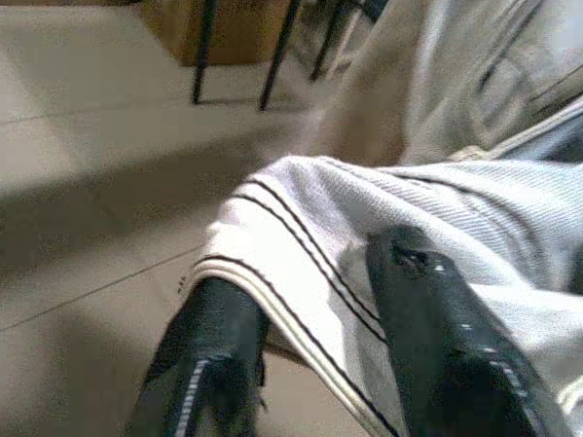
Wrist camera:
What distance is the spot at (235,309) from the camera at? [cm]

6.5cm

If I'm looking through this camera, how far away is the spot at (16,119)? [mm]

882mm

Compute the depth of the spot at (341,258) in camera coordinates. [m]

0.101m

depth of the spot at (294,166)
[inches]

4.0in

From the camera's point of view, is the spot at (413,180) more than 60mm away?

yes

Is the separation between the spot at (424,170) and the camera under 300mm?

yes

